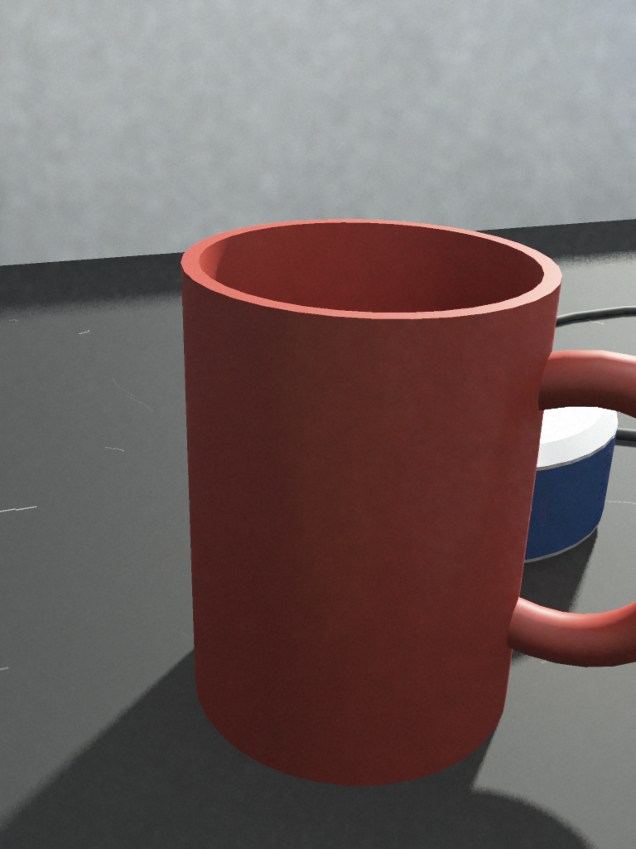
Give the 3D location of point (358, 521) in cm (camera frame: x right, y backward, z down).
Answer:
(0.7, -15.5, 1.6)

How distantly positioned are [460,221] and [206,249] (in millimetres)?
438

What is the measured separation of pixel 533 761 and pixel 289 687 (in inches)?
2.03

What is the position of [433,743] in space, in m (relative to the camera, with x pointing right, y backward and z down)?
(0.021, -0.178, 0.059)

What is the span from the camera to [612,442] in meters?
0.250

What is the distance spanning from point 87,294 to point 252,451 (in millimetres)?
320

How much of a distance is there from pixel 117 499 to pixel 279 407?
5.37 inches

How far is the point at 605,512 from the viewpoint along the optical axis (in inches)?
10.81

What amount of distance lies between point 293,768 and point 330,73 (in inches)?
16.87

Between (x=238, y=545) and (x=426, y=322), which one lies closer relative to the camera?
(x=426, y=322)

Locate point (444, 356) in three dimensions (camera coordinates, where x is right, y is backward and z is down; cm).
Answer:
(1.9, -14.5, -1.0)

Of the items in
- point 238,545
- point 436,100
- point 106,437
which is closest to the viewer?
point 238,545

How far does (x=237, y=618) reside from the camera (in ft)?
0.567

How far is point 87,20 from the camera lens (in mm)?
467

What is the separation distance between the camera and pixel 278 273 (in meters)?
0.198

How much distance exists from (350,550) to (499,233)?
18.46 inches

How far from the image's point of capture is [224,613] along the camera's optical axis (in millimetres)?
176

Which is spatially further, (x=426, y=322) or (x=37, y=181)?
(x=37, y=181)

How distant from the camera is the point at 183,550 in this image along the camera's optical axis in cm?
25.0

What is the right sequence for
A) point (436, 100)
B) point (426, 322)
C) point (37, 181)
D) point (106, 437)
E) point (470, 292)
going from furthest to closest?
1. point (436, 100)
2. point (37, 181)
3. point (106, 437)
4. point (470, 292)
5. point (426, 322)

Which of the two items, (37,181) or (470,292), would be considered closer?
(470,292)

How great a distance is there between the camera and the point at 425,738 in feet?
0.579

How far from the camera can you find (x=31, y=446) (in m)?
0.304
